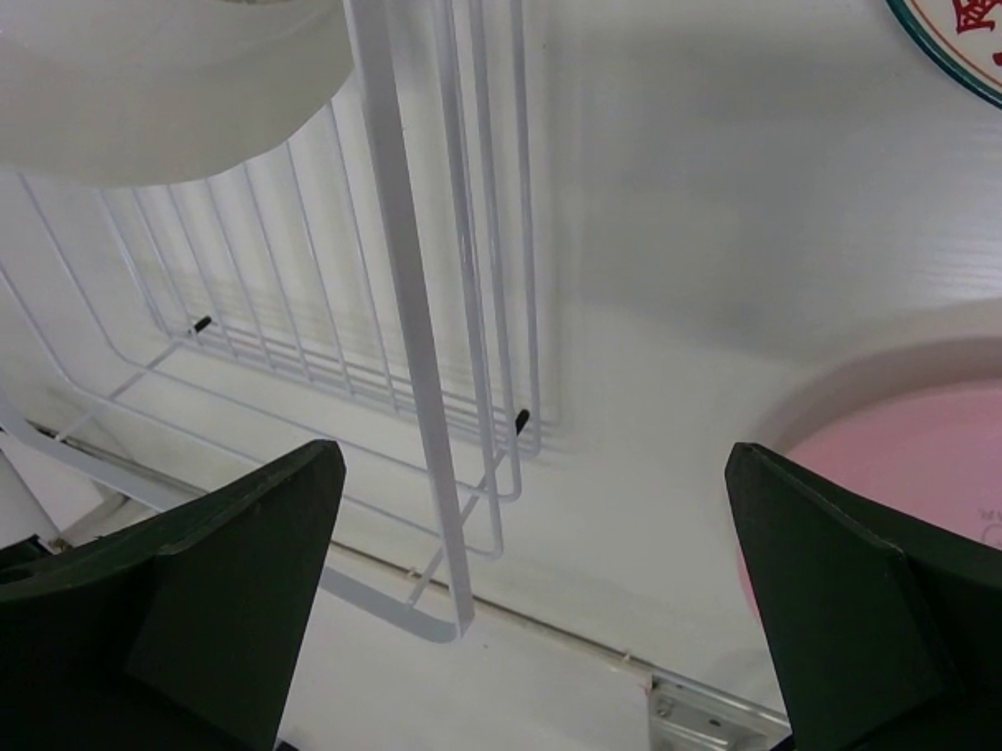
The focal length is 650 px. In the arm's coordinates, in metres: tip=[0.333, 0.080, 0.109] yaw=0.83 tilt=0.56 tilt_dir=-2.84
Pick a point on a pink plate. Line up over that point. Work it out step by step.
Pink plate: pixel (959, 458)
Going straight down, the gripper lands at: (686, 259)
Gap right in the image: about 0.107 m
Gap up in the image: about -0.053 m
Image right, in the arm's axes = (cos(yaw), sin(yaw)) = (cos(0.83), sin(0.83)) = (0.675, 0.738)
Image up, in the arm's axes = (-sin(yaw), cos(yaw)) = (-0.738, 0.675)
Move = gap right * image right + gap up * image up = 0.107 * (0.675, 0.738) + (-0.053) * (-0.738, 0.675) = (0.111, 0.043) m
Target = tip + move = (0.333, 0.080) + (0.111, 0.043) = (0.444, 0.123) m
Distance to move = sqrt(0.111^2 + 0.043^2) = 0.119 m
Lined up before the move (within 0.02 m)? 0.119 >= 0.02, so no
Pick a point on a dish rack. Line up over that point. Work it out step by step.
Dish rack: pixel (294, 284)
Going straight down, the gripper lands at: (686, 259)
Gap right in the image: about -0.212 m
Gap up in the image: about -0.060 m
Image right, in the arm's axes = (cos(yaw), sin(yaw)) = (cos(0.83), sin(0.83)) = (0.675, 0.738)
Image up, in the arm's axes = (-sin(yaw), cos(yaw)) = (-0.738, 0.675)
Move = gap right * image right + gap up * image up = -0.212 * (0.675, 0.738) + (-0.060) * (-0.738, 0.675) = (-0.099, -0.197) m
Target = tip + move = (0.333, 0.080) + (-0.099, -0.197) = (0.234, -0.117) m
Distance to move = sqrt((-0.099)^2 + (-0.197)^2) = 0.220 m
Lined up before the move (within 0.02 m)? 0.220 >= 0.02, so no
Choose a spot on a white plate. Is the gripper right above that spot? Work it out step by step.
White plate: pixel (141, 81)
Going straight down, the gripper lands at: (686, 259)
Gap right in the image: about -0.099 m
Gap up in the image: about 0.072 m
Image right, in the arm's axes = (cos(yaw), sin(yaw)) = (cos(0.83), sin(0.83)) = (0.675, 0.738)
Image up, in the arm's axes = (-sin(yaw), cos(yaw)) = (-0.738, 0.675)
Move = gap right * image right + gap up * image up = -0.099 * (0.675, 0.738) + 0.072 * (-0.738, 0.675) = (-0.120, -0.024) m
Target = tip + move = (0.333, 0.080) + (-0.120, -0.024) = (0.213, 0.056) m
Distance to move = sqrt((-0.120)^2 + (-0.024)^2) = 0.122 m
Lined up (within 0.02 m)? 0.122 >= 0.02, so no
